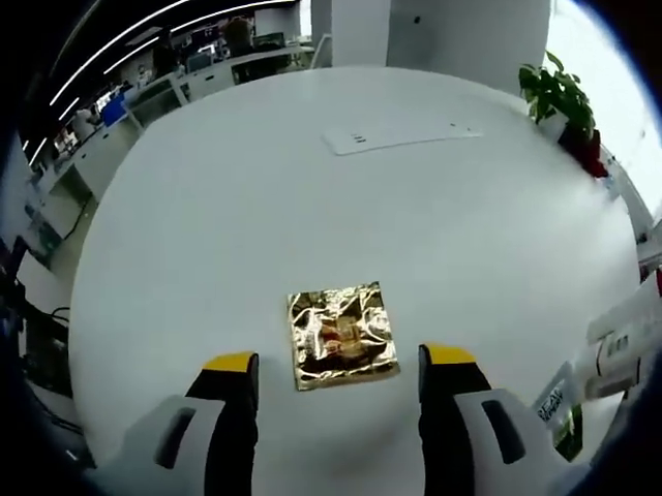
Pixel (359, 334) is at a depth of 13.2 centimetres.
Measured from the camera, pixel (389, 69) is 60.7 centimetres away.
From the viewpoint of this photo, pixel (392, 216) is 18.6 centimetres away.
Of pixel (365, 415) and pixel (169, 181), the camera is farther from pixel (169, 181).
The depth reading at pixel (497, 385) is 10.2 centimetres.
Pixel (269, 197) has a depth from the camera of 20.2 centimetres.
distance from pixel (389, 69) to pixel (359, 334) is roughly 88.9 centimetres
